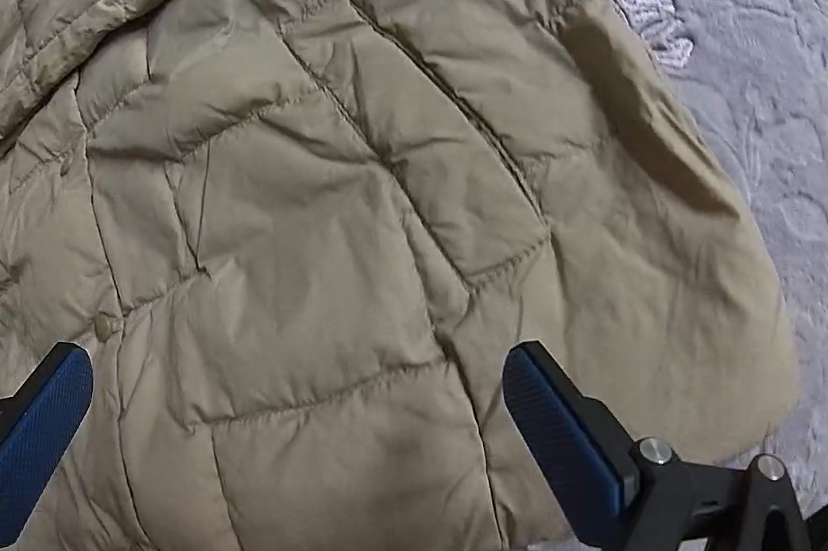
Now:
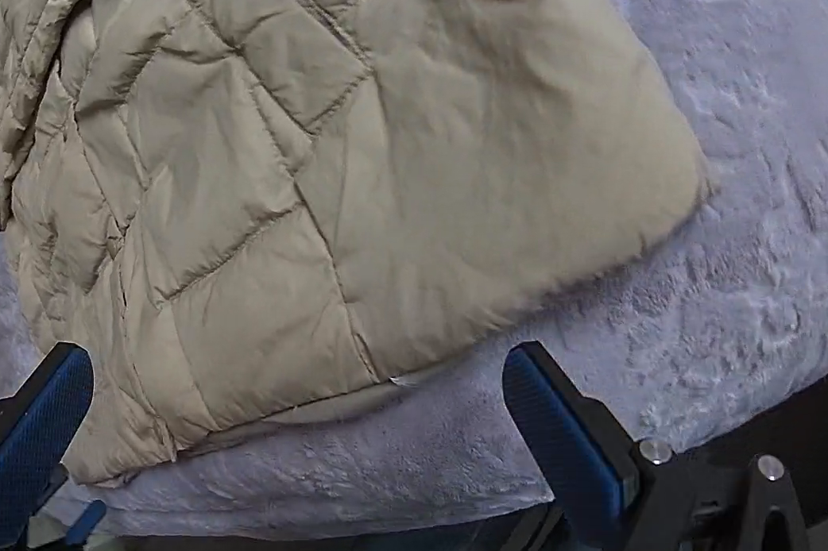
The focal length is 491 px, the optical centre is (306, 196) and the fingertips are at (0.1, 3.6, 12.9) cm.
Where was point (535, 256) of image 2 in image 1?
[703, 441]
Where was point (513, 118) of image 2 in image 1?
[697, 323]
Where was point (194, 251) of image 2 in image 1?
[277, 379]
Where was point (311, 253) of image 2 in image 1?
[456, 416]
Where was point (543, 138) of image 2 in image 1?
[721, 345]
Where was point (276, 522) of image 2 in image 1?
out of view
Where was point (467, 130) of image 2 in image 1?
[652, 325]
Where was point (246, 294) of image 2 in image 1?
[357, 446]
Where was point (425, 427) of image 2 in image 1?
out of view
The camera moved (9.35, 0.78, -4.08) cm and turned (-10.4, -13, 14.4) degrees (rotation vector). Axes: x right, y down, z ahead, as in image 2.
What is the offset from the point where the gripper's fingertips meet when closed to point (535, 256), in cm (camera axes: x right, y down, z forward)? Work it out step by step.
Same point in image 1: (703, 441)
Lens distortion: too large to triangulate
Depth by eye ≈ 11.7 cm
Right of the camera ≈ 5.9 cm
Down from the camera ≈ 1.6 cm
Offset = (right, down, depth) − fingertips = (5.9, 1.6, 11.7) − (0.1, 3.6, 12.9) = (5.8, -2.0, -1.2) cm
Would the fingertips close on that exact spot? no
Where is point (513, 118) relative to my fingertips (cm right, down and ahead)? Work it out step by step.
Same point in image 1: (697, 323)
Lens distortion: too large to triangulate
Depth by eye ≈ 12.7 cm
Right of the camera ≈ 5.8 cm
Down from the camera ≈ -2.2 cm
Offset = (right, down, depth) − fingertips = (5.8, -2.2, 12.7) − (0.1, 3.6, 12.9) = (5.7, -5.8, -0.2) cm
Would the fingertips close on that exact spot? no
